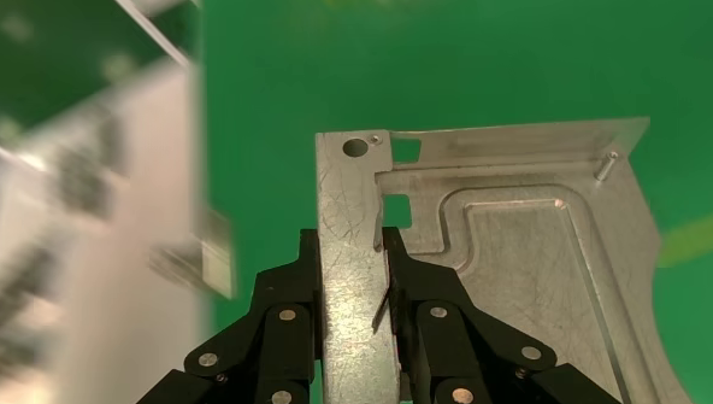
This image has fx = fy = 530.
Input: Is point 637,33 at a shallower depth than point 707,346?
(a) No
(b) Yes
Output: a
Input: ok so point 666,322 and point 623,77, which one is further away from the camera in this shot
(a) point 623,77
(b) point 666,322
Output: a
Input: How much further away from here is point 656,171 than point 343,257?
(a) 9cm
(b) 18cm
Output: b
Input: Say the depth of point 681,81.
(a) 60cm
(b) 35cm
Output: b
